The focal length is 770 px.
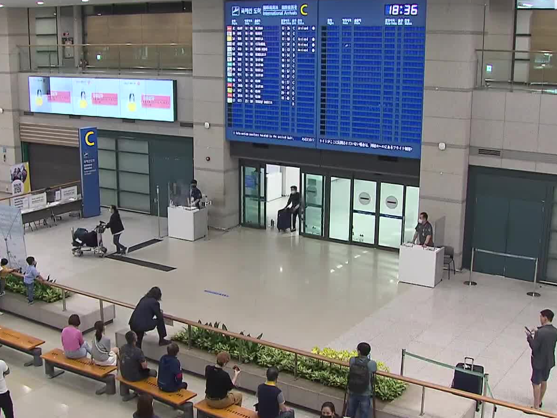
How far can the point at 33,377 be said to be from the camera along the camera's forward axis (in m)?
11.0

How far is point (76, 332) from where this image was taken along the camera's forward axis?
10625mm

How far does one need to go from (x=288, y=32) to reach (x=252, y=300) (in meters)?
6.70

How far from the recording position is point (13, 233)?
1371 cm

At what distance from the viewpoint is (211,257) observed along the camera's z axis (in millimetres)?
17541

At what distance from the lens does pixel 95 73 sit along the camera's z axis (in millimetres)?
21553

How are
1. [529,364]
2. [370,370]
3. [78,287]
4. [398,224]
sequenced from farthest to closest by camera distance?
[398,224] > [78,287] > [529,364] > [370,370]

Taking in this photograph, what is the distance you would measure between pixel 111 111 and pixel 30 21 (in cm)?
553

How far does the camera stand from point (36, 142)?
23219 millimetres

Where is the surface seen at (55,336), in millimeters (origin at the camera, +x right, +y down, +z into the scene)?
(-3702, 2112, 12603)

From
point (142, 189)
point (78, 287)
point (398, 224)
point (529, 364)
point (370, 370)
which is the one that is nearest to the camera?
point (370, 370)

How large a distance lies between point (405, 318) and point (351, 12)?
7.02m

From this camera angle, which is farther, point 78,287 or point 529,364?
point 78,287

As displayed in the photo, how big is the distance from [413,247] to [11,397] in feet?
28.2

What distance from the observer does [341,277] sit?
16.1 metres

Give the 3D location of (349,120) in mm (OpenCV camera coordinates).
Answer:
(1609, -2002, 17514)

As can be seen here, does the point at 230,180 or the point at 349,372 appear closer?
the point at 349,372

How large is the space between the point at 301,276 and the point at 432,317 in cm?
327

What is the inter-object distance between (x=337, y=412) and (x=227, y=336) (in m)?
2.08

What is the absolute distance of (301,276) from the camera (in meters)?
16.2

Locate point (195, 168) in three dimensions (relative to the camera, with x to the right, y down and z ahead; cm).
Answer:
(-218, -106, 2004)

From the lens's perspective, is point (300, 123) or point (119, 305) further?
point (300, 123)

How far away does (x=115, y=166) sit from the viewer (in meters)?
22.1
